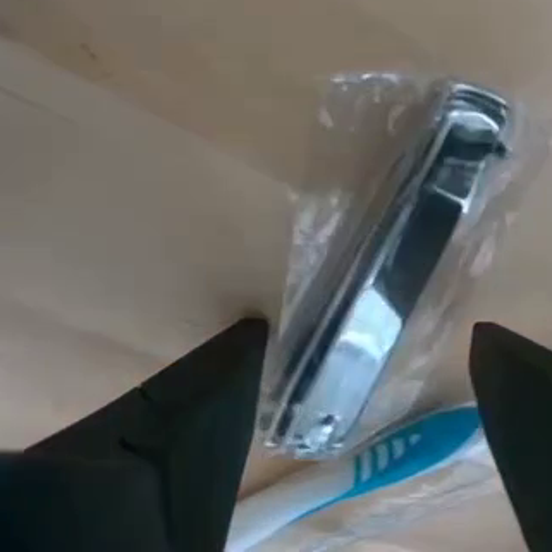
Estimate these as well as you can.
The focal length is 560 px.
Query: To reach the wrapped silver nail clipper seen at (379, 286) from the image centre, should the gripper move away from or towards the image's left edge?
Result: Away from
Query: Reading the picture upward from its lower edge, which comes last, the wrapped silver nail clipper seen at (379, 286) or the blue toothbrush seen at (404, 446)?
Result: The wrapped silver nail clipper
